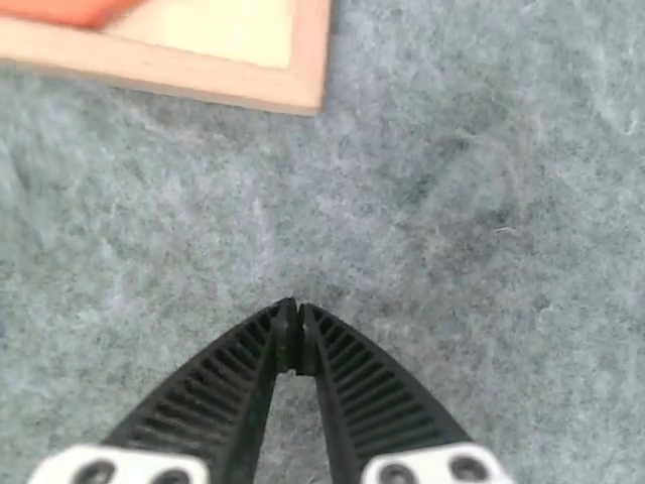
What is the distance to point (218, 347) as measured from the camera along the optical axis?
4.05 inches

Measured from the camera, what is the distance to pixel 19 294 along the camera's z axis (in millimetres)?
119

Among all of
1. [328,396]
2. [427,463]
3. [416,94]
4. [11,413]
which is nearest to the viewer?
[427,463]

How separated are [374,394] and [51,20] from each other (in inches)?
4.71

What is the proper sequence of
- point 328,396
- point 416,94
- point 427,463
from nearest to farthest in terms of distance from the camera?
point 427,463 → point 328,396 → point 416,94

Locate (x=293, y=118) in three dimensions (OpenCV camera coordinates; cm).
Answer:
(-1.2, -3.7, 13.6)

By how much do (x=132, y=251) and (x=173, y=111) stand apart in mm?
41

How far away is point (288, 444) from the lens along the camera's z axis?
130 millimetres

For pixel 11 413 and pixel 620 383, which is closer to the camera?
pixel 11 413

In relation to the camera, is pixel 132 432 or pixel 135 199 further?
pixel 135 199

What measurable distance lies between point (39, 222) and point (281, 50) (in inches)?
3.22

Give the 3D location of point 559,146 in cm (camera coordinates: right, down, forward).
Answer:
(7.6, -3.2, 15.4)

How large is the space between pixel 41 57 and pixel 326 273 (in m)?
0.093

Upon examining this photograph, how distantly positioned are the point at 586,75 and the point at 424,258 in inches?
3.43

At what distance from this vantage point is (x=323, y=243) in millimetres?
136

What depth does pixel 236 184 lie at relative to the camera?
0.132 m

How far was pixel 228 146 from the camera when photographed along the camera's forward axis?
13.2 centimetres

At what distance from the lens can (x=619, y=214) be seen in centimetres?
15.6

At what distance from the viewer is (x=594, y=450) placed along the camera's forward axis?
0.491ft

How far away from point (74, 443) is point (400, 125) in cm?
12.9

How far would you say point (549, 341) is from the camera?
149 mm

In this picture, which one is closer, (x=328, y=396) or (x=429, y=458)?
(x=429, y=458)

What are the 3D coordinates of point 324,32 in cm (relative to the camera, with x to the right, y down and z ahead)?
(-0.3, -6.0, 13.1)
